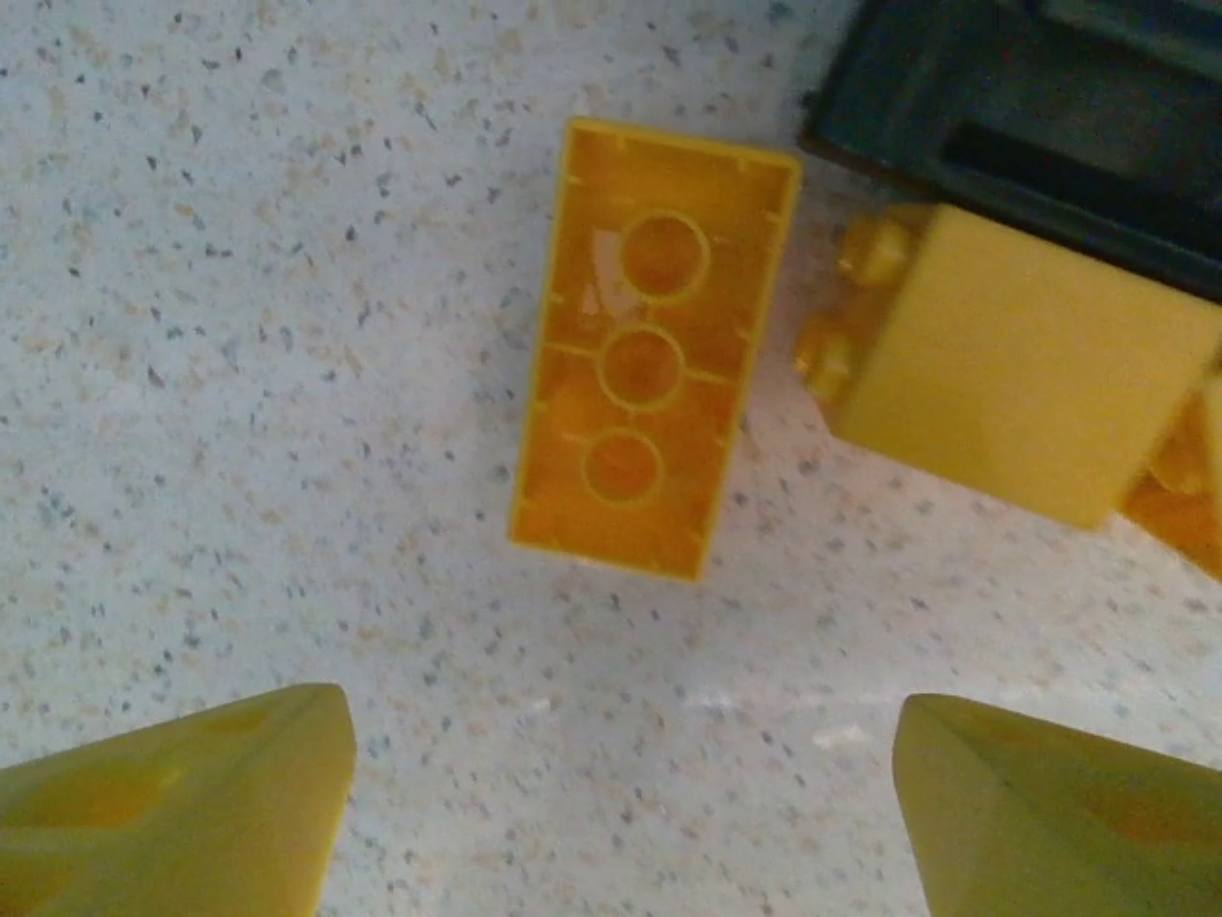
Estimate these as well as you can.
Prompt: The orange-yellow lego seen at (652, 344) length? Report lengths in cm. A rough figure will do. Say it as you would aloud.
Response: Six centimetres

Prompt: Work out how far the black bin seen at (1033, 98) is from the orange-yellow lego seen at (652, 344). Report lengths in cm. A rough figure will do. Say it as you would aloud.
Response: Six centimetres

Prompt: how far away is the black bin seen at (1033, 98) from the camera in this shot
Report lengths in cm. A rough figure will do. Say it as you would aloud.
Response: Eight centimetres

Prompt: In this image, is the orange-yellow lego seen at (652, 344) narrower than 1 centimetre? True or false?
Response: False

